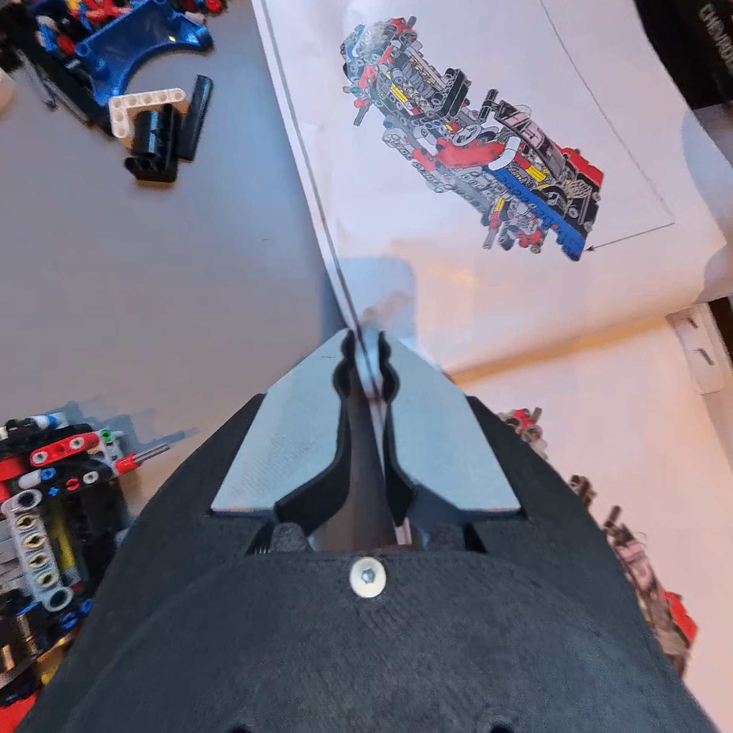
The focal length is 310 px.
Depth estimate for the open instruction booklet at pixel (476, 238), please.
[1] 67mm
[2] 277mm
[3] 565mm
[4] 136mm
4
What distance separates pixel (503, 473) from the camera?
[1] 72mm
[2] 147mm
1
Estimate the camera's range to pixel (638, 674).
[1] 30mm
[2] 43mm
2
